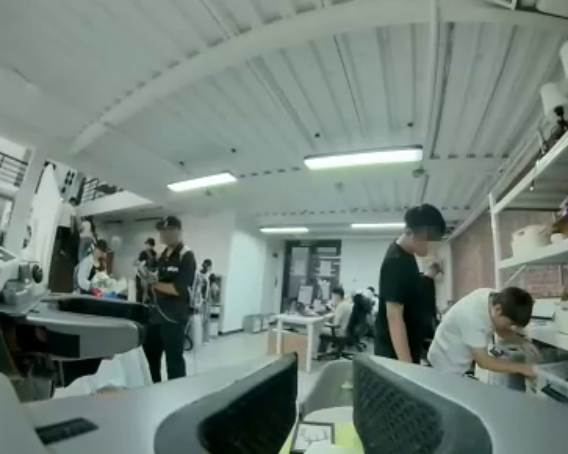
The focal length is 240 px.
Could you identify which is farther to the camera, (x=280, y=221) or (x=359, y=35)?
(x=280, y=221)

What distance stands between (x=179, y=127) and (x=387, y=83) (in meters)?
2.273

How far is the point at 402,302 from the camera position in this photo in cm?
105.8

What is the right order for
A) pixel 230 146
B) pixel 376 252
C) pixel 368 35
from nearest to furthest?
1. pixel 368 35
2. pixel 230 146
3. pixel 376 252

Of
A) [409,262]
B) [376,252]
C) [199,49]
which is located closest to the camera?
[409,262]

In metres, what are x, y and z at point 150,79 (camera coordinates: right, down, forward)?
(-1.289, -1.378, 1.968)

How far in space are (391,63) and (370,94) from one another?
1.256 ft

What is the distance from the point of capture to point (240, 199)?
4.881m

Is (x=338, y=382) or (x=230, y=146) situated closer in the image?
(x=338, y=382)

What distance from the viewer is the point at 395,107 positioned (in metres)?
1.940

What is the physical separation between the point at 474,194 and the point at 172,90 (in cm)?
449.5

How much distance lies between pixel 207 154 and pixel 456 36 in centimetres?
304.9

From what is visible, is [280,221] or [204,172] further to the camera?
[280,221]

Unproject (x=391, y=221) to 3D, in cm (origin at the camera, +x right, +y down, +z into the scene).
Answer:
(211.2, -12.7, 432.9)

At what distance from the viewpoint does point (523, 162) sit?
166.5 centimetres

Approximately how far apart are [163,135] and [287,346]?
10.652ft

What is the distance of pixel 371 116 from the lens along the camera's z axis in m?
2.141

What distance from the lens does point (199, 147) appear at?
3.085 m

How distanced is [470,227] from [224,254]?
16.510 feet

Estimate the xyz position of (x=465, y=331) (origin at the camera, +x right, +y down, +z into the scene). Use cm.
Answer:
(94.6, 55.5, 95.2)

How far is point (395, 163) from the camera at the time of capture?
288.6 centimetres

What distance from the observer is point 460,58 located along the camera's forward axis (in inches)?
49.71

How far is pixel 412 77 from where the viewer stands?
1576 mm
